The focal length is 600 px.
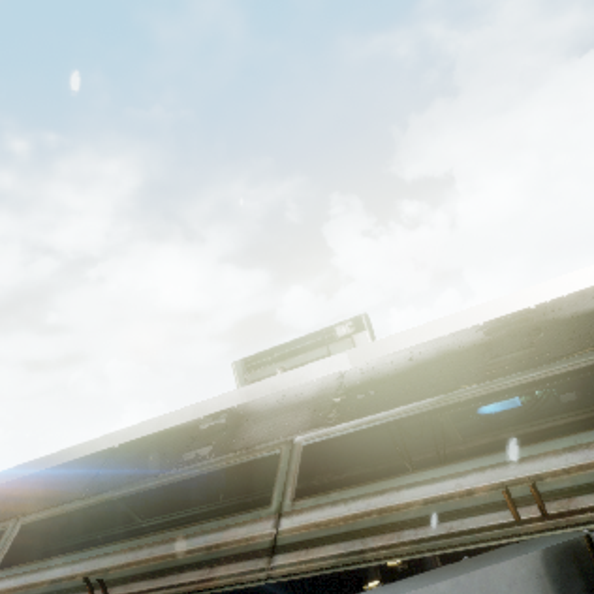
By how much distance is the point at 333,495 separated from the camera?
4.43 metres

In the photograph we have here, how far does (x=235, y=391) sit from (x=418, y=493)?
401 cm

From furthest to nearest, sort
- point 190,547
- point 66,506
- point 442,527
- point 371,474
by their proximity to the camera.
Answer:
point 371,474, point 66,506, point 190,547, point 442,527

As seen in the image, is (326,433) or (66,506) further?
(66,506)

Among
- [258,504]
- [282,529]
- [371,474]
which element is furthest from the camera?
[258,504]

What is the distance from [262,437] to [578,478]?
356 cm

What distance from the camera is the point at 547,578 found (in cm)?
305

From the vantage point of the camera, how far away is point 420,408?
4.69 meters

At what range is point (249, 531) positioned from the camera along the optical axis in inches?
180

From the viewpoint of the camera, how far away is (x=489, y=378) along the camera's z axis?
5.49 m

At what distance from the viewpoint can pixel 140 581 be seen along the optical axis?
4745 millimetres

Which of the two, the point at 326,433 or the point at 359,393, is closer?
the point at 326,433

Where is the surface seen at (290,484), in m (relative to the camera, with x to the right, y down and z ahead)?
(-0.07, 1.51, 4.76)

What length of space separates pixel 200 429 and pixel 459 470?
13.6ft

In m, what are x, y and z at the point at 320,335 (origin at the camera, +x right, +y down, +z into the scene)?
(0.36, 0.71, 10.24)

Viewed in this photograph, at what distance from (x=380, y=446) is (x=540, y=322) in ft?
17.8

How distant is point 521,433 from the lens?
32.8 ft

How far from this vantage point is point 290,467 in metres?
4.91

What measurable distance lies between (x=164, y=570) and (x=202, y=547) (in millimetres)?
364

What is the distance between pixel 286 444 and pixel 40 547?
12029mm

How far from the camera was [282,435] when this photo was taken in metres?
6.31

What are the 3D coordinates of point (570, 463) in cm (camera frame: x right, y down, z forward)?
(162, 102, 370)

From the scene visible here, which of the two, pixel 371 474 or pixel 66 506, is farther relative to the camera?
pixel 371 474
